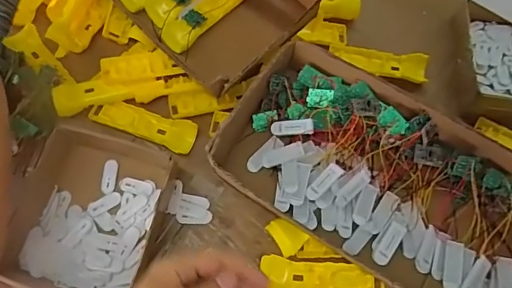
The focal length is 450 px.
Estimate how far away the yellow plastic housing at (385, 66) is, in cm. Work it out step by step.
Endpoints: (328, 51), (428, 61)
True span: about 16.6 cm
Span in pixels = sqrt((428 - 328)^2 + (61 - 51)^2) = 100 px
Depth = focal length * true span / span in pixels = 450 * 16.6 / 100 = 74.7 cm
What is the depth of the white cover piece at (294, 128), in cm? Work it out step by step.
Endpoints: (270, 128), (313, 126)
True span: about 6.1 cm
Span in pixels = sqrt((313 - 270)^2 + (128 - 126)^2) = 43 px
Depth = focal length * true span / span in pixels = 450 * 6.1 / 43 = 63.8 cm
